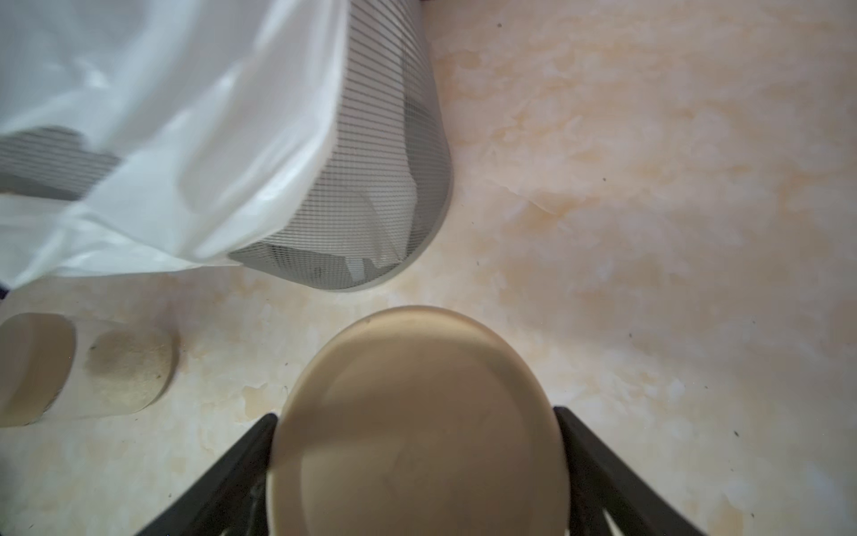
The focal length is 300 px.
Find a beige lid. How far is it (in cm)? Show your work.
Position in the image: (418, 443)
Opposite edges: (280, 421), (556, 421)
Span in pixels = 556 − 280 = 276 px
Real span ≈ 7.6 cm
Distance = focal length × real span ÷ span in pixels = 300 × 7.6 ÷ 276 = 8.3 cm
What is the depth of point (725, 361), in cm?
19.8
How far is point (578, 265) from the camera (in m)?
0.244
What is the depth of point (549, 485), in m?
0.075
